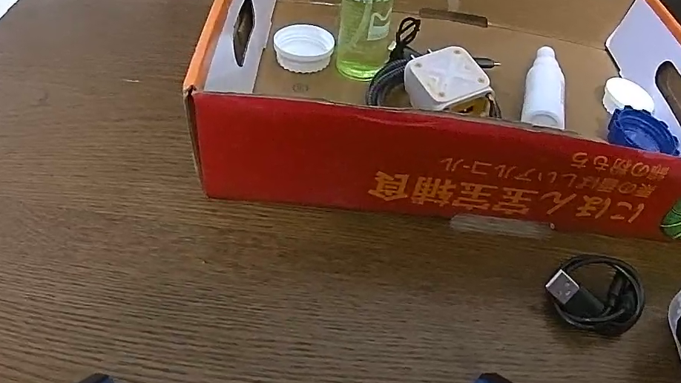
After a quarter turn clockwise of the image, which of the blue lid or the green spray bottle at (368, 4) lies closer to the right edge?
the green spray bottle
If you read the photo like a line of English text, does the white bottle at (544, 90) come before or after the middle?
after
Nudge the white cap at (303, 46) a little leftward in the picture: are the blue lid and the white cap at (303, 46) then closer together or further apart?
further apart
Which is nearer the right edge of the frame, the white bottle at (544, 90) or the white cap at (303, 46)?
the white bottle
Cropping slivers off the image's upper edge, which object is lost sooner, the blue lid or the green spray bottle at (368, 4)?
the green spray bottle
